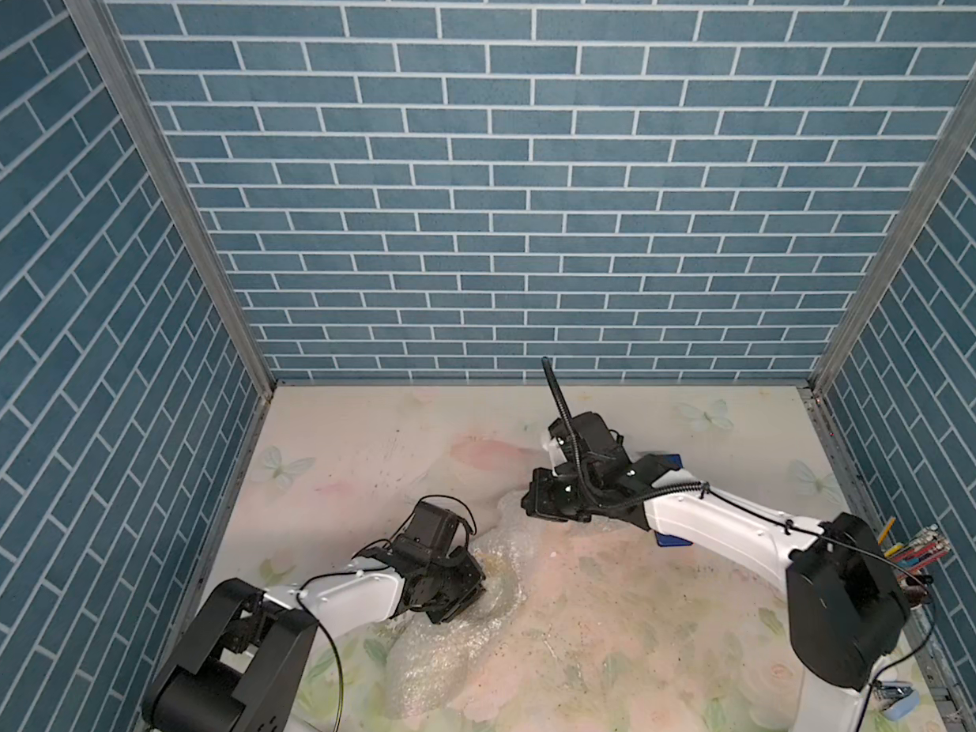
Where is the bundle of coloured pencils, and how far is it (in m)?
(930, 545), 0.798 m
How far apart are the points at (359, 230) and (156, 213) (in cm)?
30.5
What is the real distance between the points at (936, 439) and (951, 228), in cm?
32.7
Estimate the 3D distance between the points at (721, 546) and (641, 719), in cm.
37.6
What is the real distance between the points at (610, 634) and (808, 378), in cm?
75.7
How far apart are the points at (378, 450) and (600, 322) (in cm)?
50.1
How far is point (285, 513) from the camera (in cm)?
104.8
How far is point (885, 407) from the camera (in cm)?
106.1
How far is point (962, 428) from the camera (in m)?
0.874
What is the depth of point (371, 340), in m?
1.188
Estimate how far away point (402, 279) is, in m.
1.076
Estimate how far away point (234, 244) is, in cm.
101.3
